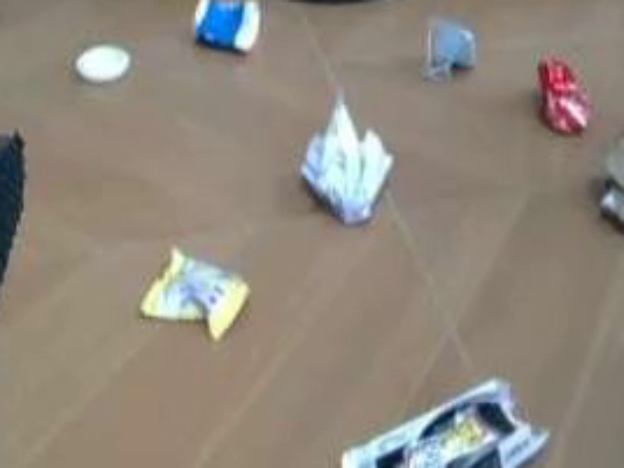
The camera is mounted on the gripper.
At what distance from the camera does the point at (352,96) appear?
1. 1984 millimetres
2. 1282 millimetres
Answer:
2
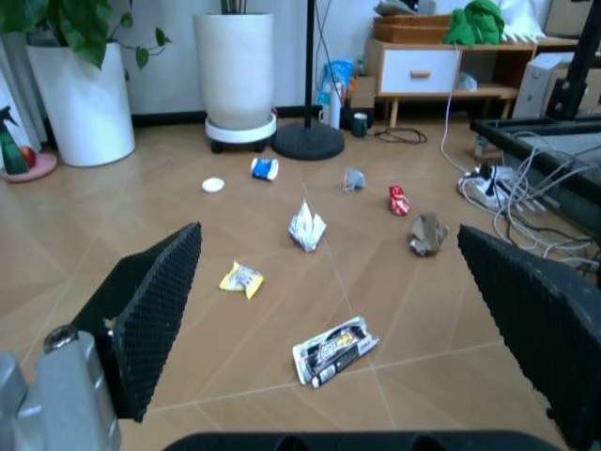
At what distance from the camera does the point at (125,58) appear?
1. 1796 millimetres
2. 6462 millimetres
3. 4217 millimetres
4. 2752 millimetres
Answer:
1
